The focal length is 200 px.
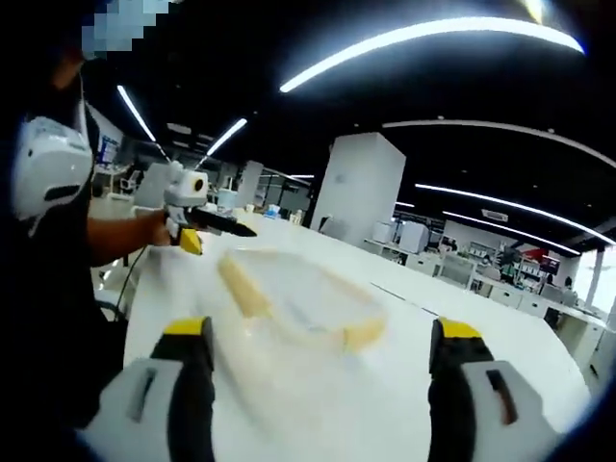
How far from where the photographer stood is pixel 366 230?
10.953 ft

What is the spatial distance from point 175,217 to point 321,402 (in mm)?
326

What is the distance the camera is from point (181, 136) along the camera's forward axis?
16.582 feet

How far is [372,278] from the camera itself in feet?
2.124

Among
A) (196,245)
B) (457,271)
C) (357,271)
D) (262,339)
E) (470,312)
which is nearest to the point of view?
(262,339)

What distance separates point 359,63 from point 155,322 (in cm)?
277.6

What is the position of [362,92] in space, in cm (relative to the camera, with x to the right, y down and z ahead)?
(62.9, -202.3, 234.8)

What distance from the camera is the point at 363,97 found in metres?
2.455

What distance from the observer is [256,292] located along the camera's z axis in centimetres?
15.9

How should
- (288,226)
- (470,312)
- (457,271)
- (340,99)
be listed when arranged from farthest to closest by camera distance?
(340,99), (457,271), (288,226), (470,312)

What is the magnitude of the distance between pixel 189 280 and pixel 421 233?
2652mm

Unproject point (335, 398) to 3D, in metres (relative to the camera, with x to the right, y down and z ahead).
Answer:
(0.016, 0.152, 0.141)

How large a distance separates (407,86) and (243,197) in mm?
5702

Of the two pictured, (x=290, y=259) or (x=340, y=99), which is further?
(x=340, y=99)

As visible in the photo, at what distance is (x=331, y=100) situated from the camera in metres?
2.739

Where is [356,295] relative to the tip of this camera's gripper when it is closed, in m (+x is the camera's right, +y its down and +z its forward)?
(0.037, 0.021, 0.117)

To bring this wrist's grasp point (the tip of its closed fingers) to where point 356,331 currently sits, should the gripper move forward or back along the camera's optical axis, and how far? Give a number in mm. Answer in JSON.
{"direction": "forward", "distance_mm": 25}

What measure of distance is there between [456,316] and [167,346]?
0.596m

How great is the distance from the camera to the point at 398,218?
5.985 meters

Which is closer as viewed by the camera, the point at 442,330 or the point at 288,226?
the point at 442,330

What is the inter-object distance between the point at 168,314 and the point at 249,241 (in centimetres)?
53.5

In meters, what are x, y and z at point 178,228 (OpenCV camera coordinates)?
(-0.214, -0.008, 0.257)

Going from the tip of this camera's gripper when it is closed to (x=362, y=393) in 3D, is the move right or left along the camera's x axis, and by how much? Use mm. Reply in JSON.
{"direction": "right", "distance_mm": 32}

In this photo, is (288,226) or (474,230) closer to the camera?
(288,226)

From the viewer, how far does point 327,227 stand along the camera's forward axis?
2.279 metres

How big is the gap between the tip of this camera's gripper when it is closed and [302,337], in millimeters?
30

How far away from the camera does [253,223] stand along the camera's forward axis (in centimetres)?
118.2
